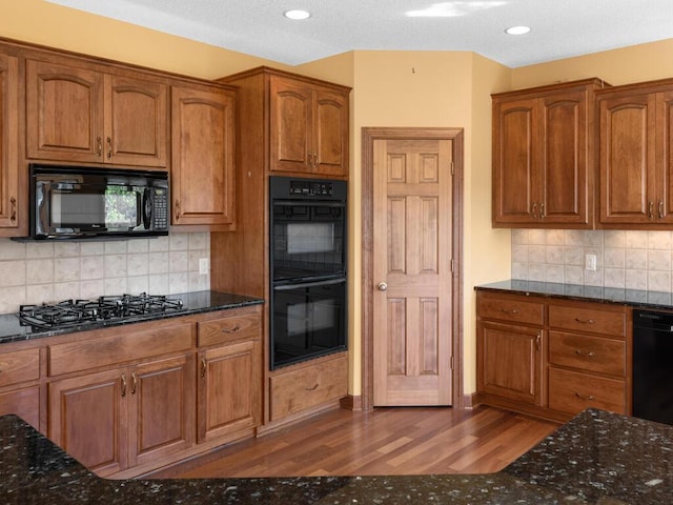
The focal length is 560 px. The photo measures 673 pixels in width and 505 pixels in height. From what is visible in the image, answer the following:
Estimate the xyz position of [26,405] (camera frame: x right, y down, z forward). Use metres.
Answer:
(-1.44, 0.71, 2.60)

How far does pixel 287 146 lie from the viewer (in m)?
3.76

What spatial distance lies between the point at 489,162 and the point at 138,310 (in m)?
2.86

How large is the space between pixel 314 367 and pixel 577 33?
297cm

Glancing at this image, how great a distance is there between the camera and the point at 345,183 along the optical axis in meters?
4.16

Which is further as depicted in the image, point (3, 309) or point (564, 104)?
point (564, 104)

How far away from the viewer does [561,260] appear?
14.6 ft

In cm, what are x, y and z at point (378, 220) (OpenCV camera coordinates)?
(31, -24, 419)

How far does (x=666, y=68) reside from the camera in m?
3.92

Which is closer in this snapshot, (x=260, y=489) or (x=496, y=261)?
(x=260, y=489)

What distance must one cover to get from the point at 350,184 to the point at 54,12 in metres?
2.18

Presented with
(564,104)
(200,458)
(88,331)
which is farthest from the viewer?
(564,104)

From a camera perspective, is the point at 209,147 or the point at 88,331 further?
the point at 209,147

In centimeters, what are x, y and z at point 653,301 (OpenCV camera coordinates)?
(202, 31, 356)

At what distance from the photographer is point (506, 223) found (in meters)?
4.38

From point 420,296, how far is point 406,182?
860 millimetres

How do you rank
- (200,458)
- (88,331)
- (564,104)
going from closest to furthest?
(88,331) < (200,458) < (564,104)

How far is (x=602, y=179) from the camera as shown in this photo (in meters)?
3.90

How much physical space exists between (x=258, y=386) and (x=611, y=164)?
9.30 ft

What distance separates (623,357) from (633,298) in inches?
15.7

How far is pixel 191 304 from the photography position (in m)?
3.42

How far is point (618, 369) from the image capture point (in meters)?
3.63

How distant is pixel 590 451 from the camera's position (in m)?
1.21
